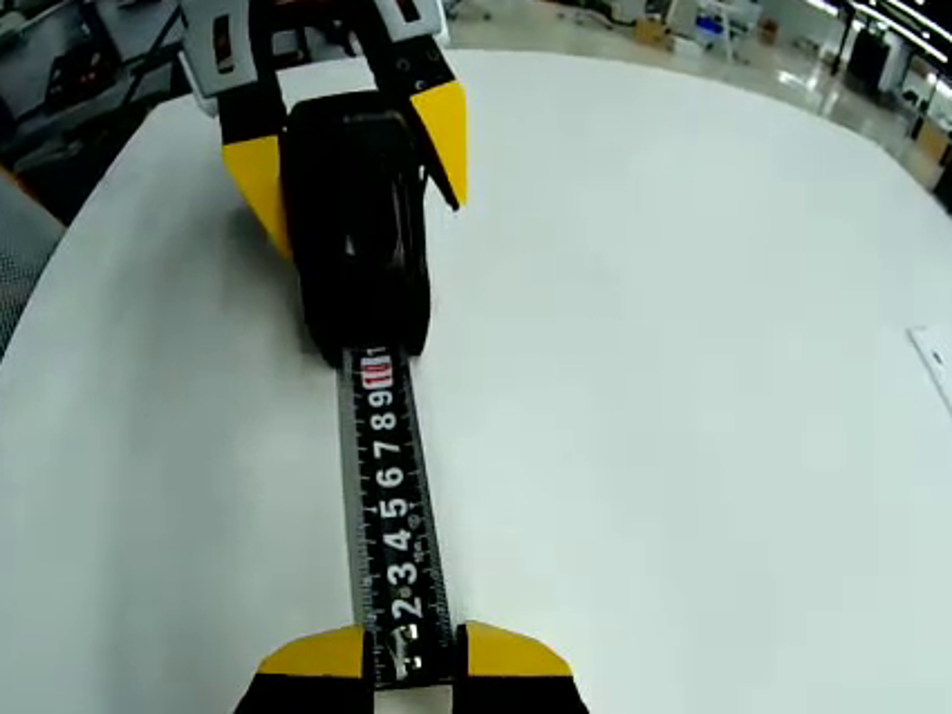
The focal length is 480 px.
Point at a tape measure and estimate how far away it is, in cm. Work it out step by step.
Pixel: (384, 484)
Opposite edges: (350, 523), (431, 509)
Span in pixels = √((431 - 350)² + (523 - 509)²) = 82 px
Real span ≈ 2.4 cm
Depth = focal length · real span / span in pixels = 480 · 2.4 / 82 = 14.0 cm
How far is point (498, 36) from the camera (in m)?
2.350
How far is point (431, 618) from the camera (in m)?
0.115
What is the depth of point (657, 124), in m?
0.281
